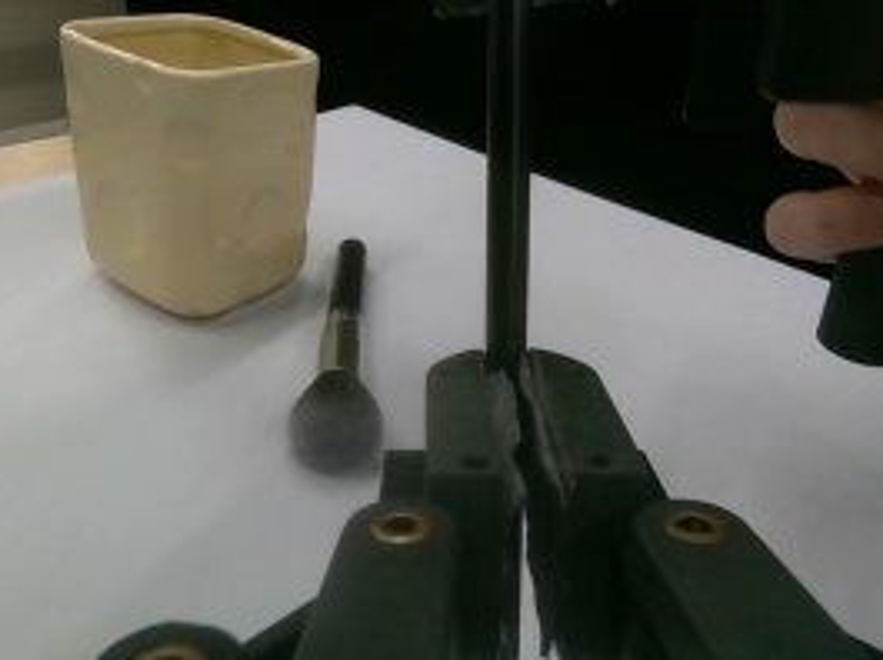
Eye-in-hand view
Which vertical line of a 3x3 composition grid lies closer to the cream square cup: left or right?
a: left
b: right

a

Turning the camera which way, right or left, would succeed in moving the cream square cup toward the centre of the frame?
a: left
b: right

a

